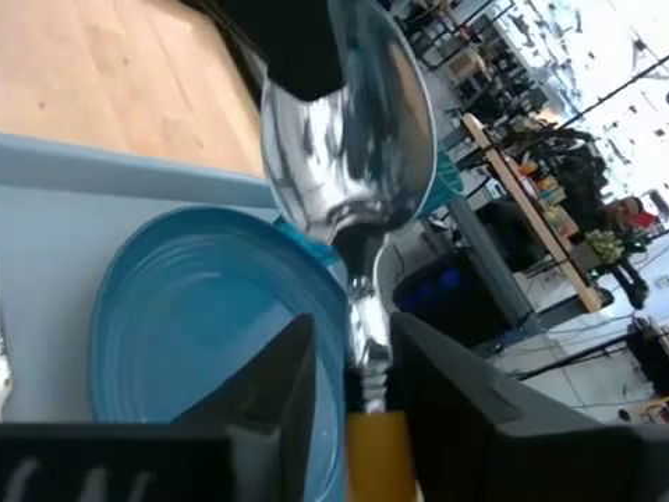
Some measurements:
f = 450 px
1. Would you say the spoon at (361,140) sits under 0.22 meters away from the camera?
Yes
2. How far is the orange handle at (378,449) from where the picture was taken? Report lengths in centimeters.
8.5 centimeters
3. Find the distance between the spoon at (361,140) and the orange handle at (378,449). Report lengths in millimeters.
70 millimeters
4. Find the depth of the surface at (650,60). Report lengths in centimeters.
324.7 centimeters
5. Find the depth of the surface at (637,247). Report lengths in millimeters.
2271 millimeters
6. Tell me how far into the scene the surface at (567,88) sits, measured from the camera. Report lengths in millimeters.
3565 millimeters
